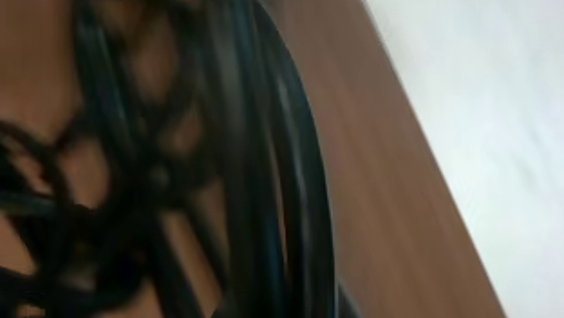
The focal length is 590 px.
Q: What's the distance to pixel <320, 65> from the camera position?
A. 24.3 inches B. 40.7 inches C. 68.3 inches
A: A.
Q: Would pixel <546, 64> be farther from the viewpoint than pixel <416, 219>?
A. Yes B. No
A: B.
Q: What is the direct line distance between pixel <546, 64> and pixel <494, 217>?
A. 10.9 inches B. 4.4 inches C. 7.0 inches
A: C.
Q: How far back from the lens is pixel <398, 280>?
A. 11.7 inches B. 22.9 inches
A: B.
Q: For this image, determine the depth of pixel <300, 29>.
A. 226.4 inches B. 24.4 inches C. 51.3 inches D. 107.7 inches
A: B.
Q: From the viewpoint of this shot, is pixel <494, 217> under 10 inches away?
A. Yes B. No
A: B.
